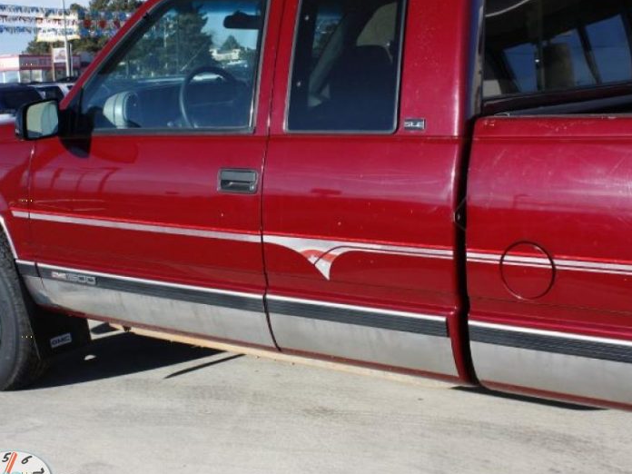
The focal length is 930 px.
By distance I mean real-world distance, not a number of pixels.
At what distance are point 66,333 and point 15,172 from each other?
94 cm

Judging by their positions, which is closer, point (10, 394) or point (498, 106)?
point (498, 106)

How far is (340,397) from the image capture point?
4.84 metres

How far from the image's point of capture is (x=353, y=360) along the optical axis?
3.77 meters

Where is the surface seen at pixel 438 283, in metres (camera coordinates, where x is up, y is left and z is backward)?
(-0.17, -0.43, -3.34)

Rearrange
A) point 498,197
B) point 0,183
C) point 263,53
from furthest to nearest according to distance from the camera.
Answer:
point 0,183
point 263,53
point 498,197

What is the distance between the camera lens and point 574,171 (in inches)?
119

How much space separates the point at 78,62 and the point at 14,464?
4597 centimetres

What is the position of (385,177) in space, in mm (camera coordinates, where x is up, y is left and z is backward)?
(217, -253, -3396)

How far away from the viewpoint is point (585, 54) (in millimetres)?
4295

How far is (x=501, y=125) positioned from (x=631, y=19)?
1.87 metres

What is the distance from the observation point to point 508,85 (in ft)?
12.1

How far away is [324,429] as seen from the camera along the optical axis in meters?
4.42

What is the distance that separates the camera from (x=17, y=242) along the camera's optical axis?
4642mm

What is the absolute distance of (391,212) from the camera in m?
3.37

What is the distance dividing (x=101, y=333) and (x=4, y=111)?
11656 mm

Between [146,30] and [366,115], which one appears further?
[146,30]

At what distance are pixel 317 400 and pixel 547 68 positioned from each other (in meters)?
2.00

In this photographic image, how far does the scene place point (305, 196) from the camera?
3.58 meters

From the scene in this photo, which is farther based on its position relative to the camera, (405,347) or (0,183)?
(0,183)

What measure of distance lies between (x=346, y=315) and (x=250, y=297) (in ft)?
1.55

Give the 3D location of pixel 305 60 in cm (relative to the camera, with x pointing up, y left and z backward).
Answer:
(72, 4, -376)

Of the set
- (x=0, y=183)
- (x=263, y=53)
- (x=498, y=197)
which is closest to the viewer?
(x=498, y=197)
